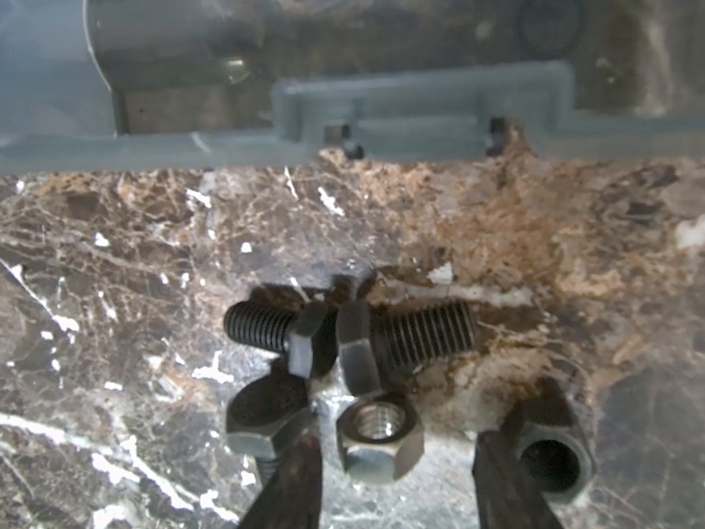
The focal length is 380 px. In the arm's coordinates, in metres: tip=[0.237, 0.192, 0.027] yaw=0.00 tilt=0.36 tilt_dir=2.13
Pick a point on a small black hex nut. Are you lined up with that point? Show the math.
Small black hex nut: at (380, 445)
Spot straight below the gripper: (400, 455)
Gap right in the picture ~ -0.005 m
Gap up in the picture ~ 0.003 m
Picture right, in the arm's axes = (cos(yaw), sin(yaw)) = (cos(0.00), sin(0.00)) = (1.000, 0.000)
Picture up, in the arm's axes = (-sin(yaw), cos(yaw)) = (0.000, 1.000)
Move = gap right * picture right + gap up * picture up = -0.005 * (1.000, 0.000) + 0.003 * (0.000, 1.000) = (-0.005, 0.003) m
Goal = tip + move = (0.237, 0.192) + (-0.005, 0.003) = (0.232, 0.195) m
Length of the move = sqrt((-0.005)**2 + 0.003**2) = 0.006 m
Lined up (within 0.02 m)? 0.006 < 0.02, so yes
